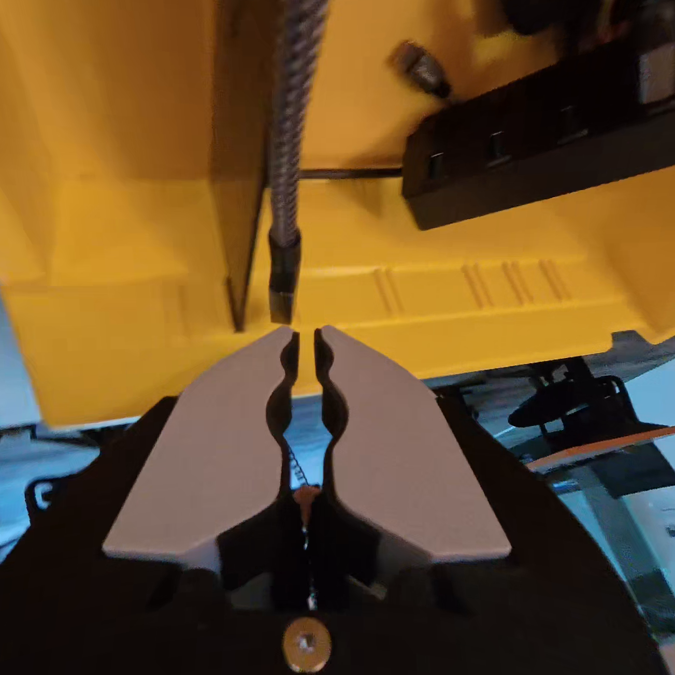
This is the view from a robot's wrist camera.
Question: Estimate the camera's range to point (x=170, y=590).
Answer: 2.2in

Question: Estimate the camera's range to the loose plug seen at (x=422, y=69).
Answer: 6.5in

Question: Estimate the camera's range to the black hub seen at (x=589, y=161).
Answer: 5.9in

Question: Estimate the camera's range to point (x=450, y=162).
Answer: 6.7in

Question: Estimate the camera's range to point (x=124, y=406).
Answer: 5.3in

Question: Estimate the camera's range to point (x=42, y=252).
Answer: 5.5in

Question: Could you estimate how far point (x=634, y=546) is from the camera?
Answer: 183.1in

